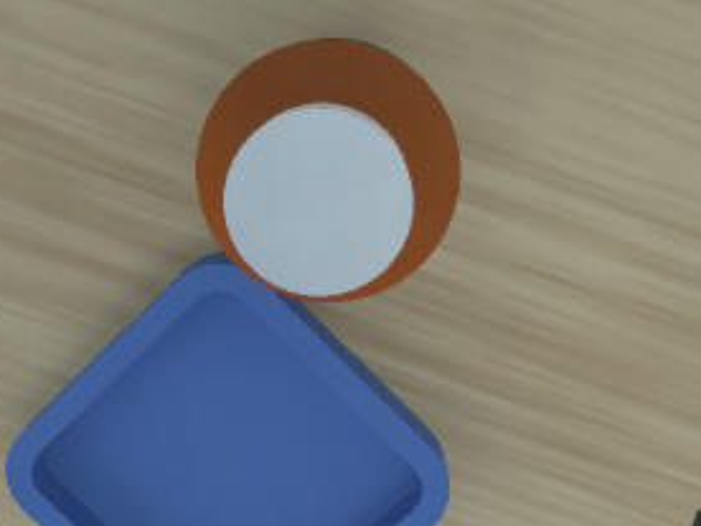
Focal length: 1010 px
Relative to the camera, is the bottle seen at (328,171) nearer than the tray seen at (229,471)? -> yes
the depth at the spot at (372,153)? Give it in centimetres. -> Looks like 15.7cm.
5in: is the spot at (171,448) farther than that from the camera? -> yes
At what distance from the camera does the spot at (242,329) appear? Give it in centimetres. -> 28.2cm.
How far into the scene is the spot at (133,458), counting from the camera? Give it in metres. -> About 0.291m from the camera.
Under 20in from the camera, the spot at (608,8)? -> yes
